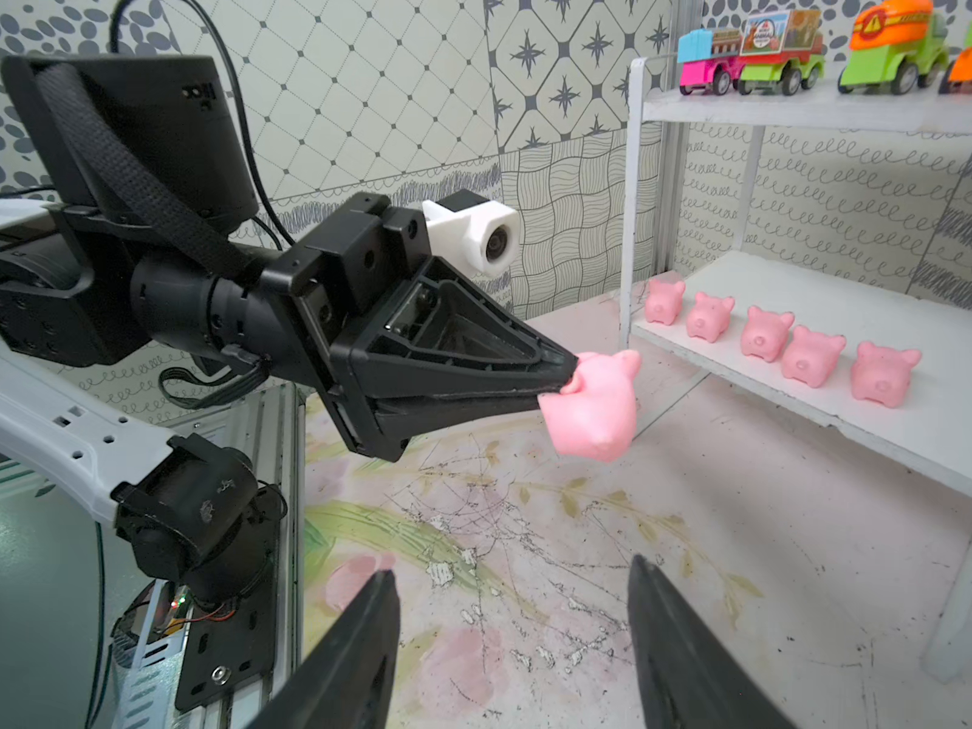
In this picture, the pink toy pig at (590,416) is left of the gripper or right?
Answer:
Confirmed: right.
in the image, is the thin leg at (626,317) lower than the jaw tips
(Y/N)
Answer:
N.
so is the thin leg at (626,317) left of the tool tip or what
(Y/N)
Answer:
N
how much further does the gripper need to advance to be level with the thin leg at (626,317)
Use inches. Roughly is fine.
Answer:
12 inches more.
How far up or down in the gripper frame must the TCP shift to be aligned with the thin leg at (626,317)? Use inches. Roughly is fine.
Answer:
The gripper should go 2 inches down.
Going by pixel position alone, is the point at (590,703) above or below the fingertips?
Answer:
In the image, the point at (590,703) is below the fingertips.
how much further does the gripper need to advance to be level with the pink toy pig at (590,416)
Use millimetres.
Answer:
56 millimetres in the pointing direction.
